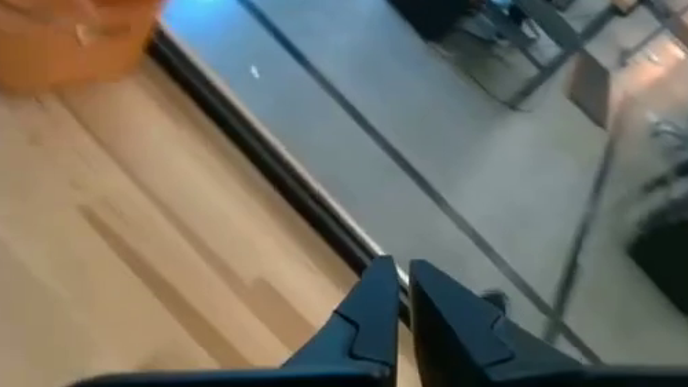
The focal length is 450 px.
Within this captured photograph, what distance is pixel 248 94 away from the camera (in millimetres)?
1777

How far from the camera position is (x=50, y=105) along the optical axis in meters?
0.352

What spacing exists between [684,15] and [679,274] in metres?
3.324

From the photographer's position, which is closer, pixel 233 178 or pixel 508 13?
pixel 233 178

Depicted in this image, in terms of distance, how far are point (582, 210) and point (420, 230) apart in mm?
1358

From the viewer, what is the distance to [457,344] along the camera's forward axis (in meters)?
0.065

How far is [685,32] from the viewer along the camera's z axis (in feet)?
14.217

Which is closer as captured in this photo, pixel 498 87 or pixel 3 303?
pixel 3 303

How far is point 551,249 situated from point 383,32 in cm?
152.4

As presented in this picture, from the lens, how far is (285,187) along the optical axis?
0.409 m

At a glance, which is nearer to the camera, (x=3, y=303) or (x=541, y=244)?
(x=3, y=303)

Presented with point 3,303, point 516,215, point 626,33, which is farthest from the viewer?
point 626,33

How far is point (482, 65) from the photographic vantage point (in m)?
3.003

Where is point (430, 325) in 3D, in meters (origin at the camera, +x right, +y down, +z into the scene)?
(0.016, 0.024, 0.080)

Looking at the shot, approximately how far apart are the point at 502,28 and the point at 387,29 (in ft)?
2.879

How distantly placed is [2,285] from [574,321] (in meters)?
2.158

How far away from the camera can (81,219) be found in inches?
12.43

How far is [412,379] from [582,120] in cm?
357.9

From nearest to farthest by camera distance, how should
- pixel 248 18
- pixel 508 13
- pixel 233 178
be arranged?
1. pixel 233 178
2. pixel 248 18
3. pixel 508 13

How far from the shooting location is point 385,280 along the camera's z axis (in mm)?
87

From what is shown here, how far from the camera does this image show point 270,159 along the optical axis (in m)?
0.411

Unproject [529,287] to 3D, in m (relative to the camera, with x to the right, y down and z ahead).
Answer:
(0.825, 0.418, 1.931)

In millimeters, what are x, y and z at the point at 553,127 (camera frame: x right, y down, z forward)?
(1475, -463, 3047)
